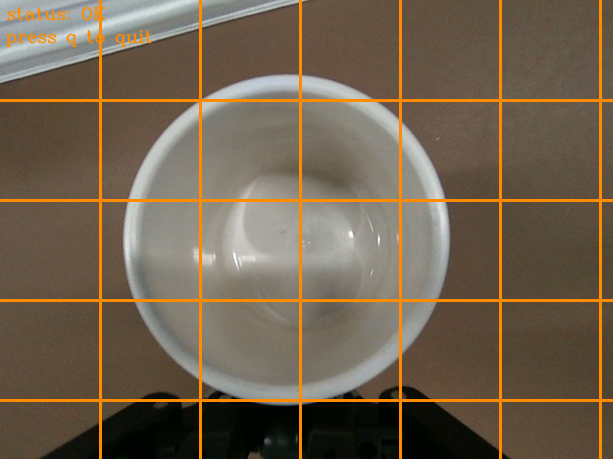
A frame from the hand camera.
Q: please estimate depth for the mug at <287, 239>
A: 7.5 inches
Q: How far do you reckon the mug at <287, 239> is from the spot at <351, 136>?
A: 3.0 inches
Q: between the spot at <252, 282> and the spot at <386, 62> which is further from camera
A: the spot at <386, 62>
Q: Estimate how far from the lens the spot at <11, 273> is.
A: 11.9 inches
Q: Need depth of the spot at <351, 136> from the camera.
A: 5.1 inches
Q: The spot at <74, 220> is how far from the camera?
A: 11.4 inches
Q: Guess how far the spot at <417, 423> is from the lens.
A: 4.0 inches
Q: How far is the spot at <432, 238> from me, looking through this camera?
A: 4.1 inches
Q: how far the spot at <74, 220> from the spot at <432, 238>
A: 11.3 inches
